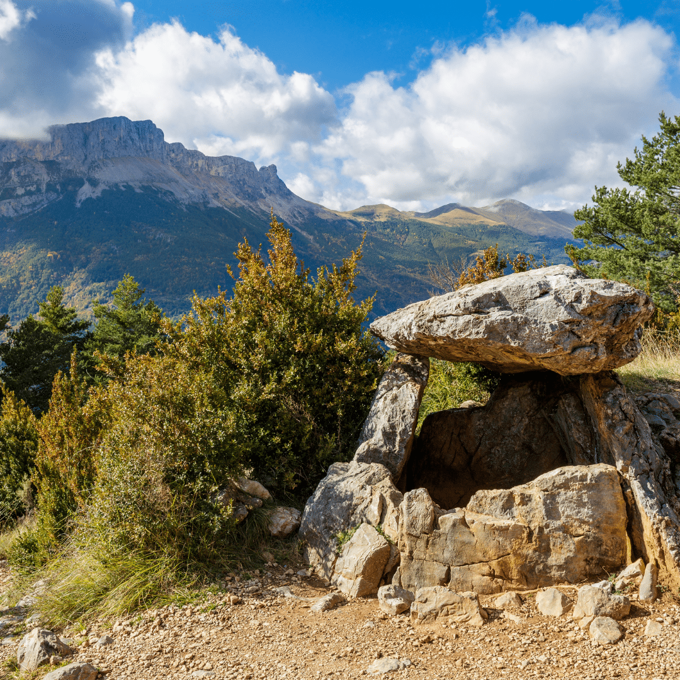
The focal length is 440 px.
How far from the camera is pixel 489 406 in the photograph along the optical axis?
8.06 metres

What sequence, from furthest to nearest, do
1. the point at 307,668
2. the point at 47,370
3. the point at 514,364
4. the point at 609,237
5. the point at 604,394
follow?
the point at 47,370
the point at 609,237
the point at 514,364
the point at 604,394
the point at 307,668

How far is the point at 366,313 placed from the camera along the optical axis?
8086 mm

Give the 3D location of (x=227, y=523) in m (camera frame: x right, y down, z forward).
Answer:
(-1.41, 2.30, 5.52)

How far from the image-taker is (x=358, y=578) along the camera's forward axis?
5.12m

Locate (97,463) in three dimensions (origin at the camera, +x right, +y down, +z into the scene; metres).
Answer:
(-3.65, 1.85, 6.61)

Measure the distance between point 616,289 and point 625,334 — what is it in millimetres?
585

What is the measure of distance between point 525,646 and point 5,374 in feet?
97.9

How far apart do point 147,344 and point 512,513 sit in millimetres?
29203

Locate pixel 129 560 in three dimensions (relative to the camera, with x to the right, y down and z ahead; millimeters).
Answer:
(-2478, 2589, 5168)

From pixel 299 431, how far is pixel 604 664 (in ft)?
15.2

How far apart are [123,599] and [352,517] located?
2764 millimetres

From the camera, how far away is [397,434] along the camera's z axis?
6746 mm

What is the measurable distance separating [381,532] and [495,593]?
142 centimetres

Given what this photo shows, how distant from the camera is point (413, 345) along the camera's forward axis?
702cm

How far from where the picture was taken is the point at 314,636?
4.32 meters

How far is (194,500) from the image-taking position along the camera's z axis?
5516 mm

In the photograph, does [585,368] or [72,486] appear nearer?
[585,368]

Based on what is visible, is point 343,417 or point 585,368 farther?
point 343,417

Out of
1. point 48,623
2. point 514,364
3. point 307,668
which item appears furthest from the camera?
point 514,364

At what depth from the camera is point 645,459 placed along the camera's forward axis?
5414 millimetres

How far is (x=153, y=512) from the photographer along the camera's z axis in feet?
17.6
